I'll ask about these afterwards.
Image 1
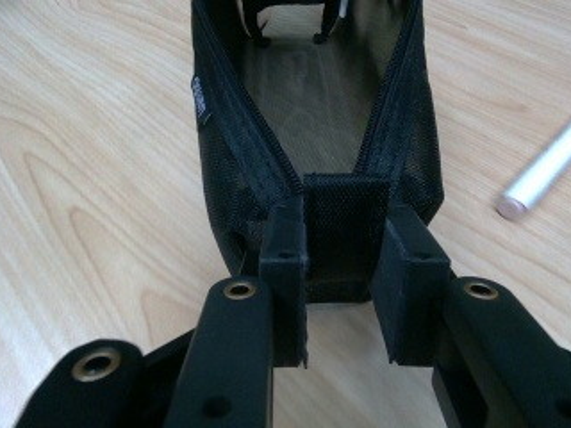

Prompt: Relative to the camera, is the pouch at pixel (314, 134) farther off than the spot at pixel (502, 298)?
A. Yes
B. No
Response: A

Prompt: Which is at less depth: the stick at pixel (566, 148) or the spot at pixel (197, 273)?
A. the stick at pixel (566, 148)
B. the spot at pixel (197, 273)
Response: B

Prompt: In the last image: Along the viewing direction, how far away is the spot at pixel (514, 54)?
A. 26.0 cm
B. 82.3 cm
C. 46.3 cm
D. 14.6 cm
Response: A

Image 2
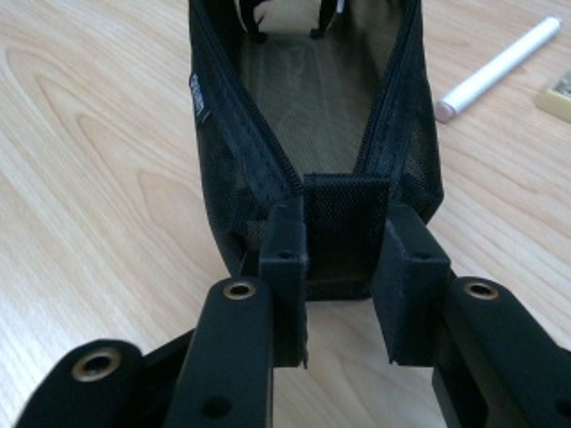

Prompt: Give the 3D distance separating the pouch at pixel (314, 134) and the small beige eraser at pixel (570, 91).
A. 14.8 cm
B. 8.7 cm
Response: A

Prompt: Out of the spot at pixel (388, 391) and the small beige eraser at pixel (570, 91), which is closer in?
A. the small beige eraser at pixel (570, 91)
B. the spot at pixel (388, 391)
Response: B

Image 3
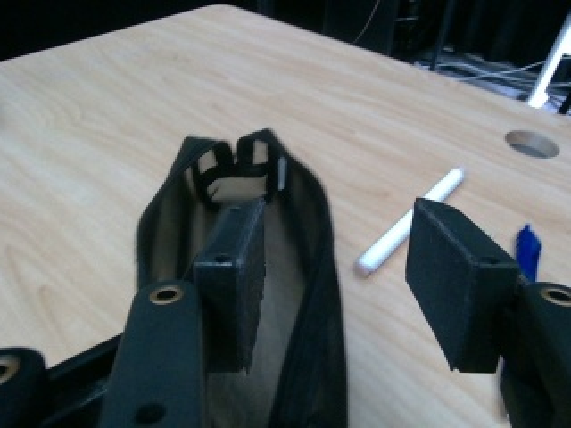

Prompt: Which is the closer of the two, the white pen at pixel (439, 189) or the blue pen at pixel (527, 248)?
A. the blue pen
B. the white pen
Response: A

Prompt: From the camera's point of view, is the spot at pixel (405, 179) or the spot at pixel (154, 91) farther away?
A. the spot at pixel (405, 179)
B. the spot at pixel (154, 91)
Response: B

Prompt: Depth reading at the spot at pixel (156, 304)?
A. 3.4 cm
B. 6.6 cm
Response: B

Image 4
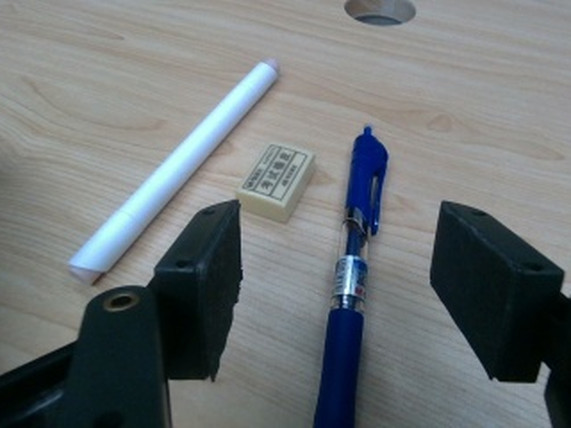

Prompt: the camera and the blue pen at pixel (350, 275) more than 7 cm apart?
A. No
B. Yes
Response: B

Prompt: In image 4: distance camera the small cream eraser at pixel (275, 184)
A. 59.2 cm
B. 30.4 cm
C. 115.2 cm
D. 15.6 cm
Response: D

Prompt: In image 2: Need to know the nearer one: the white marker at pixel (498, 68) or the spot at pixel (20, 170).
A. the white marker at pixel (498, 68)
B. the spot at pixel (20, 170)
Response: B

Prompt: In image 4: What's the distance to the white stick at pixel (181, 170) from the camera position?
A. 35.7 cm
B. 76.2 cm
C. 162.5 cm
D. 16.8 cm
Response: D

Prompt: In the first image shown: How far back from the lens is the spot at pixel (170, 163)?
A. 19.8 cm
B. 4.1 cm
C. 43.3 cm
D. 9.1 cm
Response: A

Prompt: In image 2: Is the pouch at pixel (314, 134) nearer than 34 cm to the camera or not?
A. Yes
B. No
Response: A

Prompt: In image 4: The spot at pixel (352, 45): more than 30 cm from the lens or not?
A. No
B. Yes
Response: A

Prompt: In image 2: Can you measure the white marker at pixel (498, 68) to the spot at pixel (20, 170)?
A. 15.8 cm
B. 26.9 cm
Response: B

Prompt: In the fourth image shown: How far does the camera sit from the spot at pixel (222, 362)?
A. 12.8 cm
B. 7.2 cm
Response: A

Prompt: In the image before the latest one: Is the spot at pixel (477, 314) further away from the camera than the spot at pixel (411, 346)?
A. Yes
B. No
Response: B

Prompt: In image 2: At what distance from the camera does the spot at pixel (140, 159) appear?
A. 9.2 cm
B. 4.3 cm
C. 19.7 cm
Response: C

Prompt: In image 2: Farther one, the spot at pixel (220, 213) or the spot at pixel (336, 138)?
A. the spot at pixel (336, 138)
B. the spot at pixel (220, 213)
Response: A

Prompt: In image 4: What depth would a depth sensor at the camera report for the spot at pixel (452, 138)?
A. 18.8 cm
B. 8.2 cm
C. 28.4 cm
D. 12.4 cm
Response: A

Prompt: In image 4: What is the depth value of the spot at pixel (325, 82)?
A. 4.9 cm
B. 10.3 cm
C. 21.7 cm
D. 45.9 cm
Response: C

